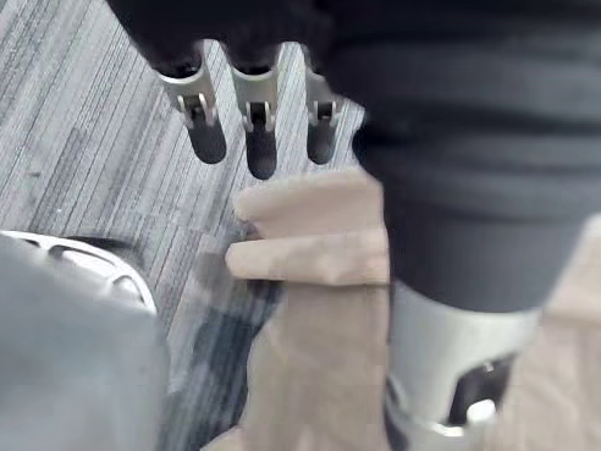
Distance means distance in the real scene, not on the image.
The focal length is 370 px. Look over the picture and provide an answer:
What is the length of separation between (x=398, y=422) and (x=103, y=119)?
633 mm

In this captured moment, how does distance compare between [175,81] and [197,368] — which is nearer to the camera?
[175,81]

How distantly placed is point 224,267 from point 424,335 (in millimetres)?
588

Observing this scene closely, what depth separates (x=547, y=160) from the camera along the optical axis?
0.048 m

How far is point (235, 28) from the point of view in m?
0.069

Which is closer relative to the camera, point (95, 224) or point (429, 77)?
point (429, 77)

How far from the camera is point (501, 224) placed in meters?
0.052

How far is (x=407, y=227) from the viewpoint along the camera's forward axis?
6.0cm

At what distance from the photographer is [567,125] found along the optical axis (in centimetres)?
4.5

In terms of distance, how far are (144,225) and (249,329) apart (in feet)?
0.805

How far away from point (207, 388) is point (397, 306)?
1.974 feet

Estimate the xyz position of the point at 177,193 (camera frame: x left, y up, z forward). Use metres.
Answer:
(0.204, 0.053, 0.611)

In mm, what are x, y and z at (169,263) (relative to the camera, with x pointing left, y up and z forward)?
(211, -60, 591)

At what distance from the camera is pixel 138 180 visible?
0.587 meters

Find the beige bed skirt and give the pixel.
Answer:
(314, 258)

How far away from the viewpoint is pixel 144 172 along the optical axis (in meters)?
0.593

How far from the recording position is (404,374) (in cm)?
7.1

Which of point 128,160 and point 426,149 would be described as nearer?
point 426,149
